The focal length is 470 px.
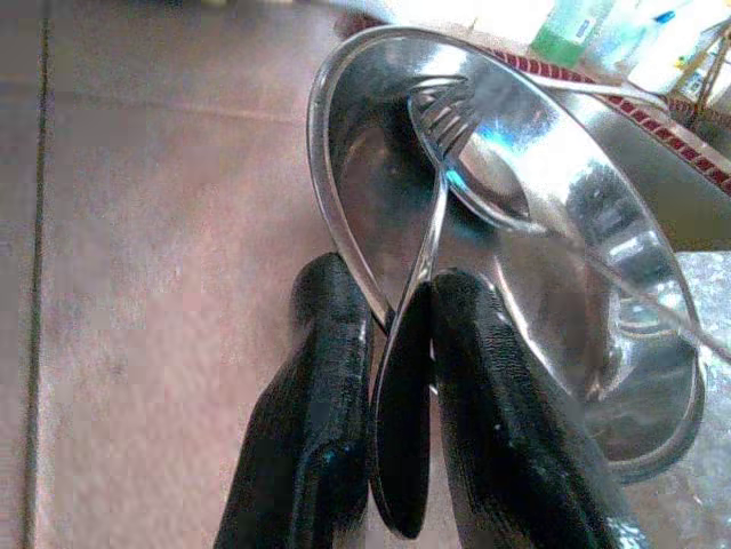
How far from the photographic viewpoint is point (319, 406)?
6.2 centimetres

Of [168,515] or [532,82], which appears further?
[532,82]

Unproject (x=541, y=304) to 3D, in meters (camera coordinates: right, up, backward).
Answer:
(0.072, -0.013, -0.192)

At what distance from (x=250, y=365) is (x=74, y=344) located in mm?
46

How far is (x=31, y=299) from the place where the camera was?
12.4 centimetres

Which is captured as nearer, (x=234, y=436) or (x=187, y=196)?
(x=234, y=436)

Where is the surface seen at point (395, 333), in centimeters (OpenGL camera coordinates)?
(0.5, -1.2, -9.0)

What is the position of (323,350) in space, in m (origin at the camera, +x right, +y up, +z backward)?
(-0.007, -0.012, -0.070)

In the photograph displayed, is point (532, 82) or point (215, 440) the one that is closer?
point (215, 440)

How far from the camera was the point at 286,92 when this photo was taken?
0.258m

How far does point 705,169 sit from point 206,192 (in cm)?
57.2

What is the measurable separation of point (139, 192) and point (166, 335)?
6.4 cm

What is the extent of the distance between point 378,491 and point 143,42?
254mm

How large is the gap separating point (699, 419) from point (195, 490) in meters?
0.157

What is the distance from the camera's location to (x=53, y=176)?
156 mm

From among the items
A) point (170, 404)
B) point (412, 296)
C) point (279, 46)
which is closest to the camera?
point (412, 296)

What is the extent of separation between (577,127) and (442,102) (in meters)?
0.070

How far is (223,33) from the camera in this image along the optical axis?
0.909 ft

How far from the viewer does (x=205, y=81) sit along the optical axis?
0.767 feet

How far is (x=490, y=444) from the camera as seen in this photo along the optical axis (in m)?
0.062

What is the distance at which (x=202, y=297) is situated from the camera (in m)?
0.143

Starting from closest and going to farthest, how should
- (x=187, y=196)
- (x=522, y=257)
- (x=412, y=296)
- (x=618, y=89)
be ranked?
(x=412, y=296), (x=187, y=196), (x=522, y=257), (x=618, y=89)

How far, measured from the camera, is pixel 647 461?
140mm
